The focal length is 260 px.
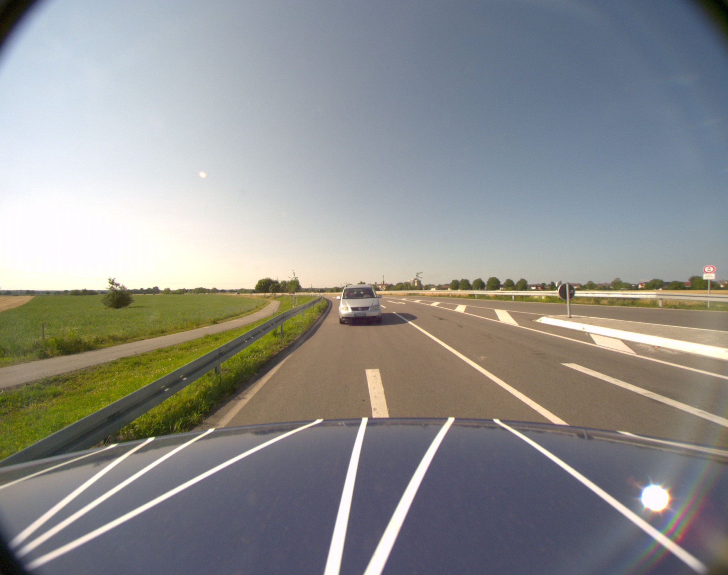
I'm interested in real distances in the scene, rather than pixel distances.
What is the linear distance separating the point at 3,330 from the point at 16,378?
64.3ft

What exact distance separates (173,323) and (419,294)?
27022 millimetres

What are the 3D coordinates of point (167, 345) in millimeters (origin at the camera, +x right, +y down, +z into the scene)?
(-9629, 2681, 12430)

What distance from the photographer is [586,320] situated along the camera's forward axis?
32.9 ft

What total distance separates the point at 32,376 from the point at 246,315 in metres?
26.4

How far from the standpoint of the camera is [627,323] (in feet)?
29.6

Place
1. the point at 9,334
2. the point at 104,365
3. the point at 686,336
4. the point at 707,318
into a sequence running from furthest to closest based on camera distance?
the point at 9,334 > the point at 707,318 > the point at 104,365 > the point at 686,336

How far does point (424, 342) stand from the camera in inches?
293

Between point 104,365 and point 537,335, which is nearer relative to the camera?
point 537,335

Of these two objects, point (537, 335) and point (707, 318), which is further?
point (707, 318)

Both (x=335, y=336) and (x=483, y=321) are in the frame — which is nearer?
(x=335, y=336)

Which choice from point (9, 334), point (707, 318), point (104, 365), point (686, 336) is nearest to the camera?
point (686, 336)

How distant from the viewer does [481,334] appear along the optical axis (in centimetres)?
817

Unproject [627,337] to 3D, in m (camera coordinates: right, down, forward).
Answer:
(6.64, 1.20, 6.47)

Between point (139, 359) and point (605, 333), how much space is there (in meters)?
15.0

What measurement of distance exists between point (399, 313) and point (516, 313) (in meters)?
5.85

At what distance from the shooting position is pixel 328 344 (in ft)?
24.8

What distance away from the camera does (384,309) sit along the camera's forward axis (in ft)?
55.9

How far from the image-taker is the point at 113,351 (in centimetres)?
1143

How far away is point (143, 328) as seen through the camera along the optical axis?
18631mm

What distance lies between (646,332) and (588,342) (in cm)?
181

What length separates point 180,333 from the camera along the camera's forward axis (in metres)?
17.4

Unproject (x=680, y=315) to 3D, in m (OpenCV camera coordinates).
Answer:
(12.85, 1.03, 10.43)
